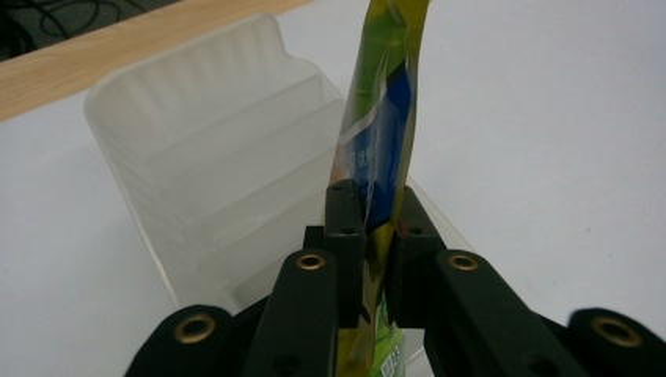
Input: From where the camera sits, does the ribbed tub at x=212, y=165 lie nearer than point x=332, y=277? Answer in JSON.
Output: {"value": false}
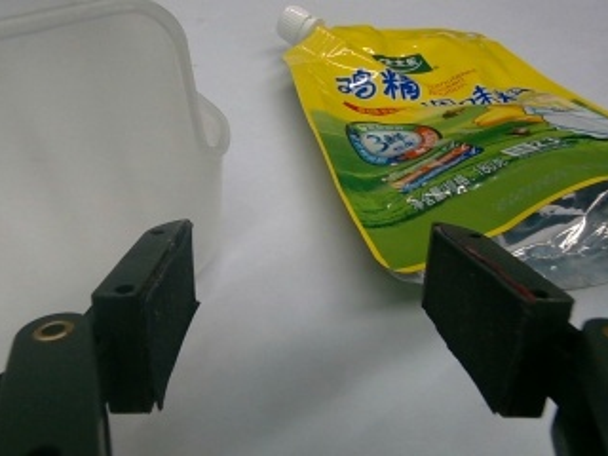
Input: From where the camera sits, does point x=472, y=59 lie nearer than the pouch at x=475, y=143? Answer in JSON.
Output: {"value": false}
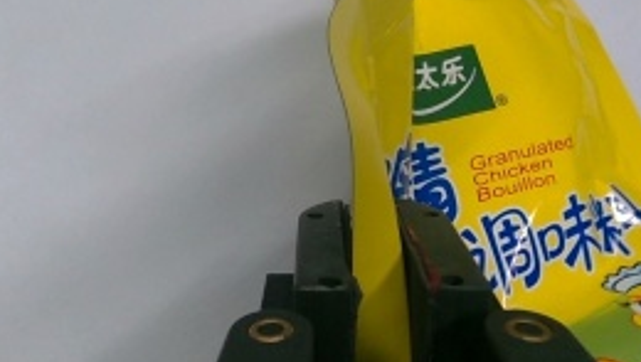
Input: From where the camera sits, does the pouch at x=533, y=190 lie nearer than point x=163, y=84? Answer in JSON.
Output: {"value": true}
